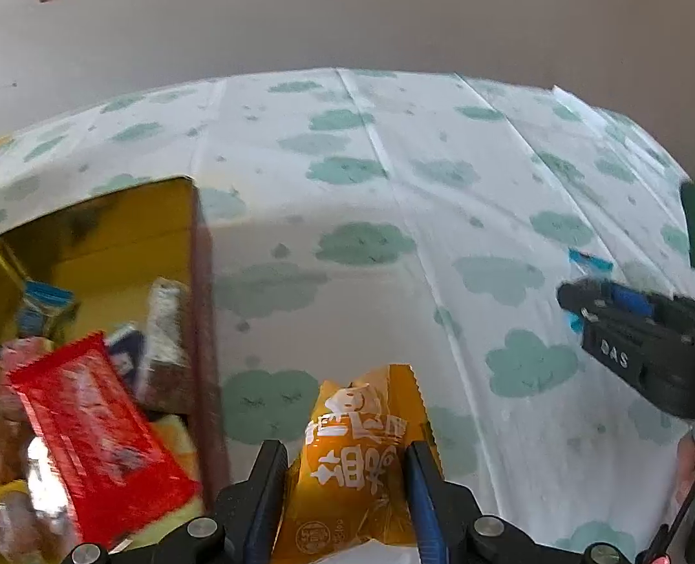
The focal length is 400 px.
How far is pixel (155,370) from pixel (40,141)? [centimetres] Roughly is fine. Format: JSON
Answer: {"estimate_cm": 51}
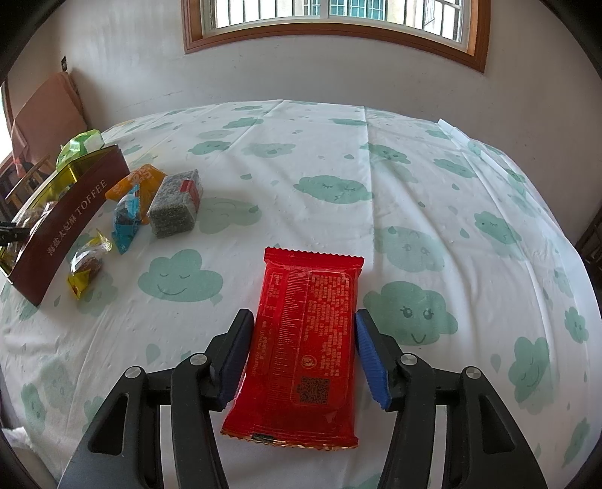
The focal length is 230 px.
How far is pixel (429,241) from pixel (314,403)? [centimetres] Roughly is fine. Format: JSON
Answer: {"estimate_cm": 15}
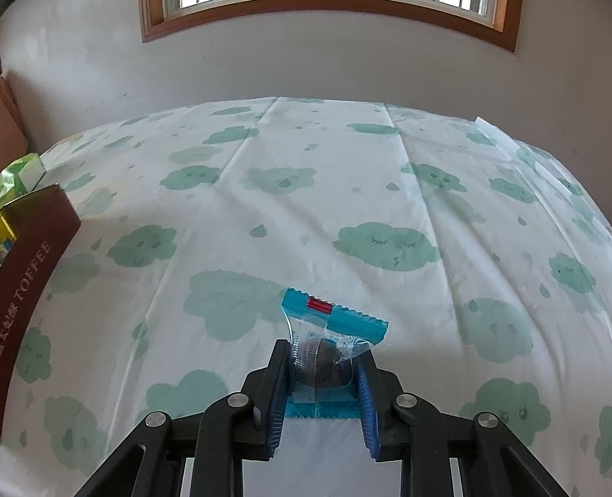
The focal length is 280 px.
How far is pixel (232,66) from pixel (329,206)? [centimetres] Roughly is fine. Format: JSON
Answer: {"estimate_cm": 107}
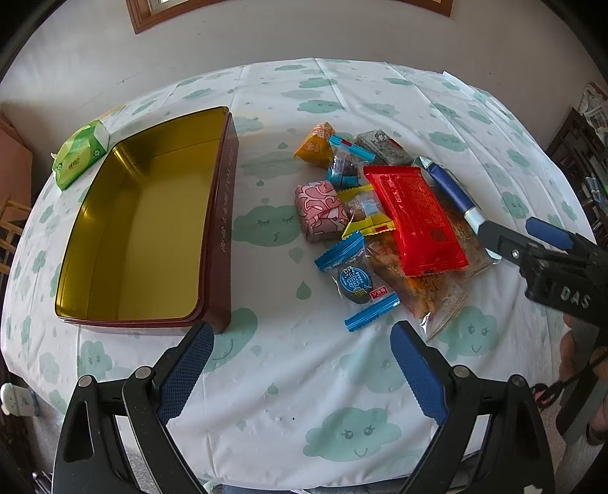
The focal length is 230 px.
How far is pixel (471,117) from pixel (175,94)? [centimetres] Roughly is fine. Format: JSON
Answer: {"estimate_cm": 62}
